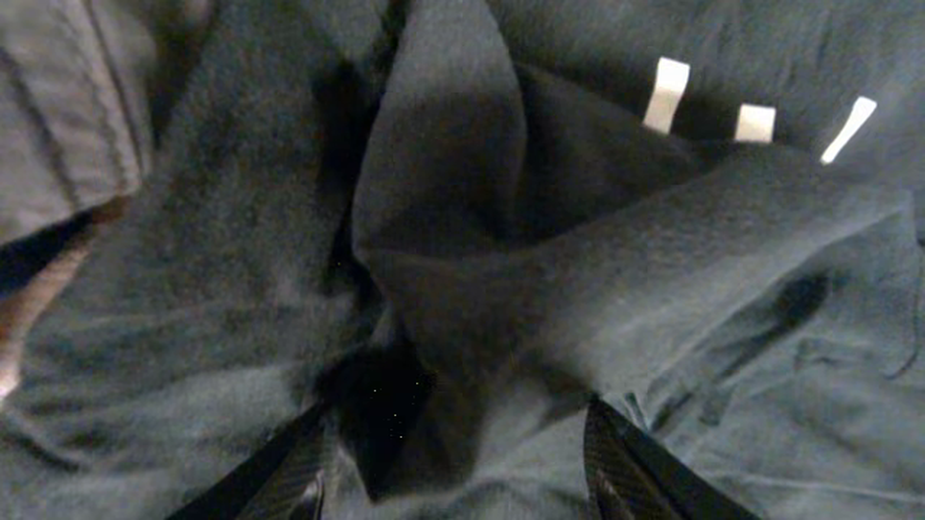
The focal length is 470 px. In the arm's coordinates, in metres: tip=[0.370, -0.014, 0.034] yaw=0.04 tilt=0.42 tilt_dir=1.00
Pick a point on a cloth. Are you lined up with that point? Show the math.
Cloth: pixel (419, 189)
Going straight down, the gripper lands at: (424, 360)
Gap right in the image ≈ -0.005 m
Gap up in the image ≈ 0.048 m
Image right, in the arm's axes = (cos(yaw), sin(yaw)) = (cos(0.04), sin(0.04)) = (0.999, 0.040)
Image up, in the arm's axes = (-sin(yaw), cos(yaw)) = (-0.040, 0.999)
Move = gap right × image right + gap up × image up = -0.005 × (0.999, 0.040) + 0.048 × (-0.040, 0.999) = (-0.007, 0.048) m
New position = tip + move = (0.370, -0.014) + (-0.007, 0.048) = (0.363, 0.034) m
Length of the move = √((-0.007)² + 0.048²) = 0.049 m
Lined up (within 0.02 m)? 0.049 ≥ 0.02, so no
